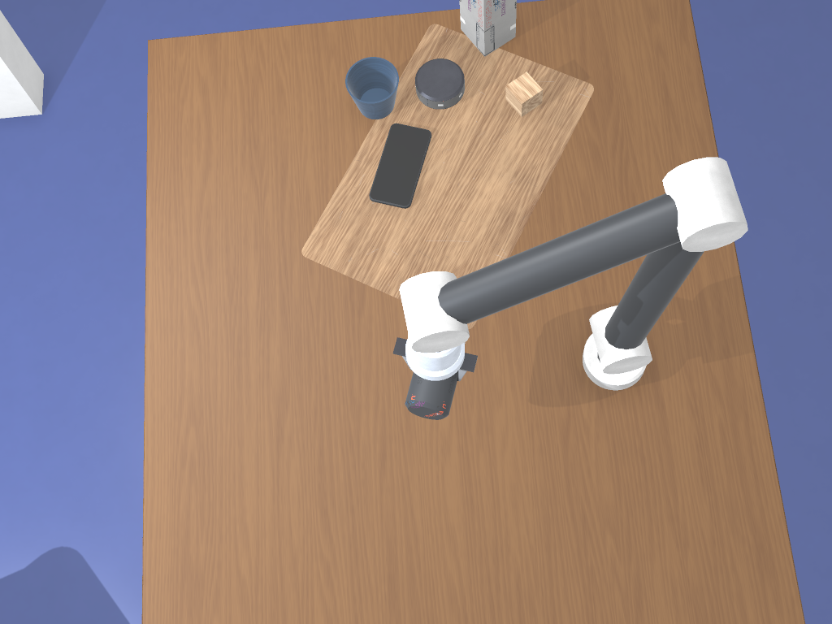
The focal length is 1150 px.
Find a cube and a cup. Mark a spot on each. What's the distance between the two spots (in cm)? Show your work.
Cube: at (523, 94), depth ~ 194.0 cm
Cup: at (373, 86), depth ~ 200.6 cm
Offset across the image ~ 25.7 cm
Depth offset = 200.6 - 194.0 = 6.6 cm
Distance = sqrt(offset across the image**2 + depth offset**2) = sqrt(25.7**2 + 6.6**2) = 26.5 cm
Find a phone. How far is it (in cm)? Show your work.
Location: (400, 166)
Opposite edges: (380, 159), (420, 171)
Span in pixels = sqrt((420 - 380)**2 + (171 - 159)**2) = 42 px
Physical span ~ 7.1 cm
Distance from the camera = focal length * physical span / span in pixels = 1150 * 7.1 / 42 = 194.4 cm
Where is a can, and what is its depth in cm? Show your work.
Location: (439, 84)
Opposite edges: (439, 58), (439, 109)
Span in pixels = 109 - 58 = 51 px
Physical span ~ 9.0 cm
Distance from the camera = focal length * physical span / span in pixels = 1150 * 9.0 / 51 = 202.9 cm
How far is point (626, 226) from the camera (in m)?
1.324
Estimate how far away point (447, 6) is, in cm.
291.0
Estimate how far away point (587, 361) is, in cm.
178.2
